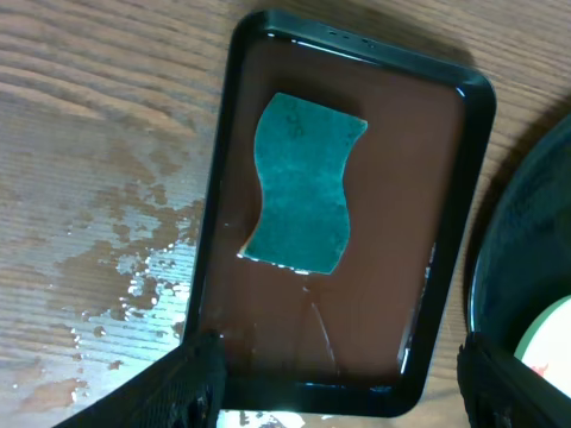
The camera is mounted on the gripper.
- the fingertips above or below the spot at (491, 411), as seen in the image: above
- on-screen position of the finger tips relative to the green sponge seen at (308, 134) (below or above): below
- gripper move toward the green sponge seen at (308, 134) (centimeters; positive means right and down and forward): (-2, -1, 19)
